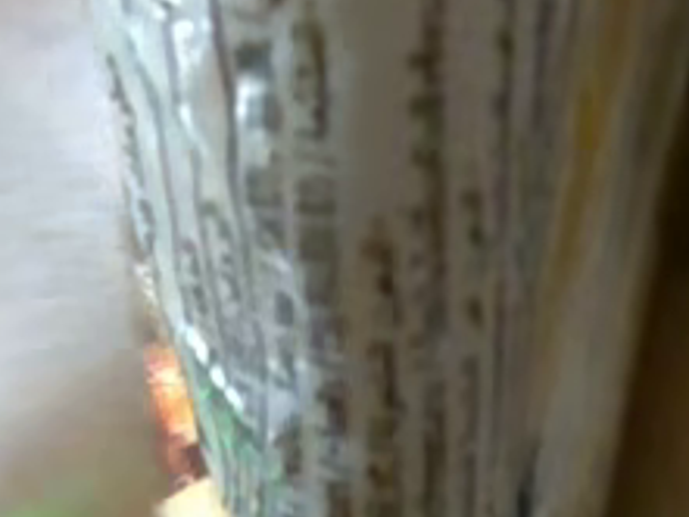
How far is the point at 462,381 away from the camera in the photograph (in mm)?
52

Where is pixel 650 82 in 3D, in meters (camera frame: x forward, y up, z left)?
(0.101, 0.018, -0.031)

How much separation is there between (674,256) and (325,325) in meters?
0.07

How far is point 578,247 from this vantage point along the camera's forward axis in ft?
0.35

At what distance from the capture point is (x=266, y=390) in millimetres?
54

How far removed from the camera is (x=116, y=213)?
6.84 inches

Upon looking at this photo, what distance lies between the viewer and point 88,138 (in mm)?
173

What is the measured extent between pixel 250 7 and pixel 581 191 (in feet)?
0.21

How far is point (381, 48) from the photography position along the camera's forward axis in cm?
4.6

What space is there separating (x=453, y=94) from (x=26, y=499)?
20.8cm

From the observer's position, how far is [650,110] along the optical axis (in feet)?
0.34

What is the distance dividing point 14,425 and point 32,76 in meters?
0.08

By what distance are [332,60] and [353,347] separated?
14mm

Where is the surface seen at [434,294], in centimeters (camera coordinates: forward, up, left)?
(5.0, -0.2, -0.5)

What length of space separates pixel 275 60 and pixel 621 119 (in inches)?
2.49

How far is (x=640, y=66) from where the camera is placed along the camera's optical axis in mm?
100

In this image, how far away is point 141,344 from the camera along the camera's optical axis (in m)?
0.18

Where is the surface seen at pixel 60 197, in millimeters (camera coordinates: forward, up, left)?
(184, 11, 51)
